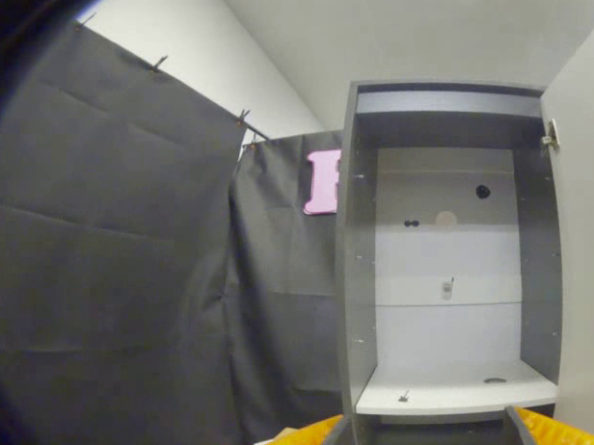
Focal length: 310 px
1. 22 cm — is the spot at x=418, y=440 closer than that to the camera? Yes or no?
No.
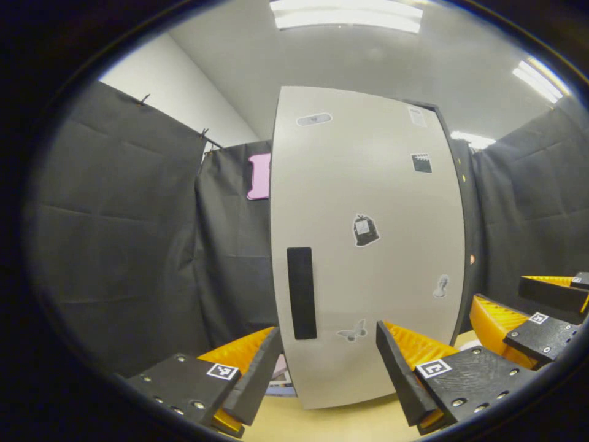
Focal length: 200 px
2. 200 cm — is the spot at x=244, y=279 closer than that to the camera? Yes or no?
Yes.
